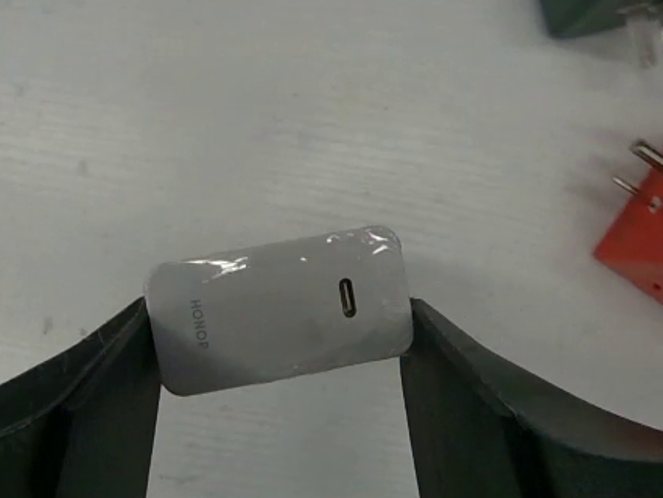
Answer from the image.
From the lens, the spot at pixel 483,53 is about 0.243 m away.
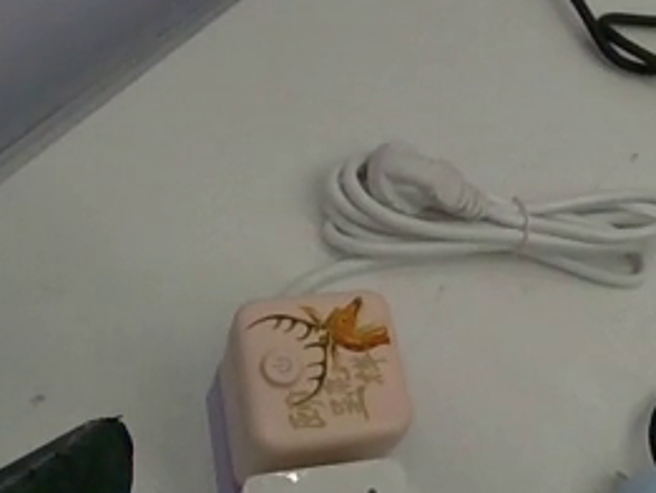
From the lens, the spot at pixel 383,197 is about 0.446 m away.
